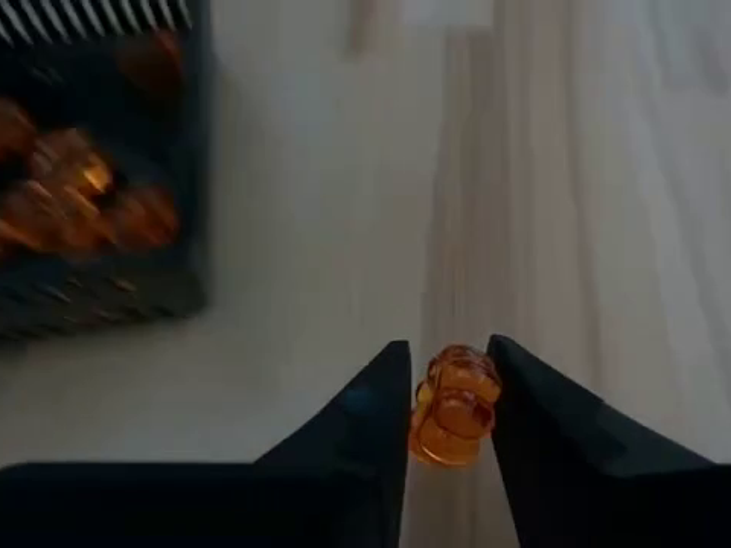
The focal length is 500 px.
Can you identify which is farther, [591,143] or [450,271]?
[591,143]

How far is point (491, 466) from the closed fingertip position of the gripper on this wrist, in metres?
0.03

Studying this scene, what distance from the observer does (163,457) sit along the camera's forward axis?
12.0 cm

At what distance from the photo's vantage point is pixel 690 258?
0.486ft

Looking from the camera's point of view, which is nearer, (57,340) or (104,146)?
(57,340)

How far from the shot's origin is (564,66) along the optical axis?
19.2cm

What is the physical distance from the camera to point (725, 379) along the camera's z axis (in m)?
0.13

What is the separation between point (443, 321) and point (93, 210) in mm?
107

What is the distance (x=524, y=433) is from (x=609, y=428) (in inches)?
0.63

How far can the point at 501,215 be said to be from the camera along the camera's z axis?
0.513 ft

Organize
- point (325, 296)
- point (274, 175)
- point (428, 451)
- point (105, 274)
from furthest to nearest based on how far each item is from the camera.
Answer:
point (274, 175) > point (325, 296) > point (105, 274) > point (428, 451)

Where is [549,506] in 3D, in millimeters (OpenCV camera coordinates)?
(26, 33, 69)

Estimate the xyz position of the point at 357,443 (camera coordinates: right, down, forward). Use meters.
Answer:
(-0.001, 0.021, 0.062)

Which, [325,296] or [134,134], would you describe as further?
[134,134]

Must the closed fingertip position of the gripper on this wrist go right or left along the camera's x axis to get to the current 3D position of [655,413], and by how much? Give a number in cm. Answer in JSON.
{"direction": "right", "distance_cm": 5.9}

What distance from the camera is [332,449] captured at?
2.39 inches

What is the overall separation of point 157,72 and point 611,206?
162 millimetres

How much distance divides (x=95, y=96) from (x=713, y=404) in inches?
8.68

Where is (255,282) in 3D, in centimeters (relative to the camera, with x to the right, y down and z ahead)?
(-3.1, 0.2, 14.4)

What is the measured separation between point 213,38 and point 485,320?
153 millimetres

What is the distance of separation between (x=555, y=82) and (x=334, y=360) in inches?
5.46

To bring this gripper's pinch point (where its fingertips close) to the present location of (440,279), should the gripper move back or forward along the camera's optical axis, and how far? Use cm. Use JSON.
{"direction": "forward", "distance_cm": 3.7}

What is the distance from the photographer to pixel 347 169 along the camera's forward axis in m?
0.17

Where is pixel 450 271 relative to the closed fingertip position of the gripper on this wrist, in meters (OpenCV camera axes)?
(0.008, -0.020, 0.038)

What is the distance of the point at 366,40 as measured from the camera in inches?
7.85

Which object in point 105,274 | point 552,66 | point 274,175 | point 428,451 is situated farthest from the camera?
point 552,66

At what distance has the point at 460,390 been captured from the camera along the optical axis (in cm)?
8.7
